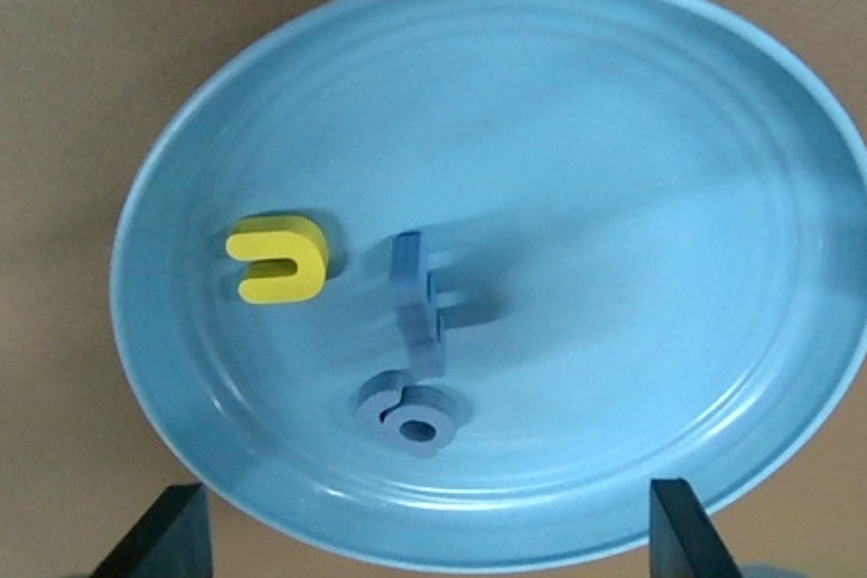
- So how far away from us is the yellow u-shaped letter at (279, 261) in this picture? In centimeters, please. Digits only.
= 19.9
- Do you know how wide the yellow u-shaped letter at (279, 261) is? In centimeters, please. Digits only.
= 2.4
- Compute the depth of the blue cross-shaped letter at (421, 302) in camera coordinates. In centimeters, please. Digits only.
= 19.8
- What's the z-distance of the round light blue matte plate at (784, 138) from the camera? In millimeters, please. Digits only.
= 181
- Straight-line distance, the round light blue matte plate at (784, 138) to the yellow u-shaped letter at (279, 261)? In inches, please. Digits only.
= 5.2
